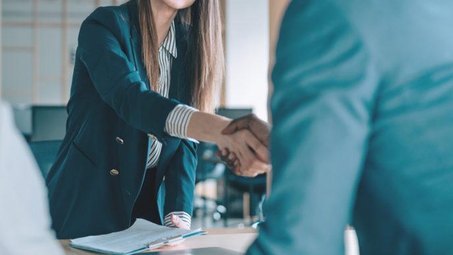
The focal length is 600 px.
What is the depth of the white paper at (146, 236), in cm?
146.0
